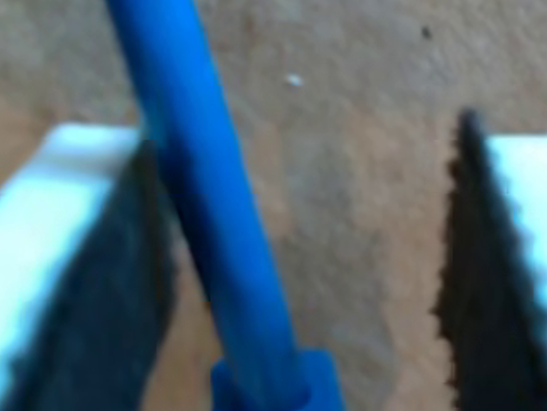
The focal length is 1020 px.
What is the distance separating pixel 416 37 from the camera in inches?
4.00

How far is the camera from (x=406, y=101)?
4.11 inches

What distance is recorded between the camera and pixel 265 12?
0.103m

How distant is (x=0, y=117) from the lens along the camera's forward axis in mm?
110

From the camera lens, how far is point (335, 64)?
104 millimetres

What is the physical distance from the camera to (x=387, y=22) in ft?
0.332

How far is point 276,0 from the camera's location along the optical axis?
0.336 ft

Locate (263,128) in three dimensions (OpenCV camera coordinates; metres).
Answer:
(-0.001, -0.008, 0.108)

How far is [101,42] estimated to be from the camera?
10.7 cm

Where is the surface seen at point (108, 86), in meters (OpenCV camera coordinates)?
(-0.017, -0.012, 0.108)

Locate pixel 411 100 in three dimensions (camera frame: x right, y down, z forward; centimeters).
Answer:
(1.4, -1.1, 10.4)

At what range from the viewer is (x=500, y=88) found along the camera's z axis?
10.3 cm
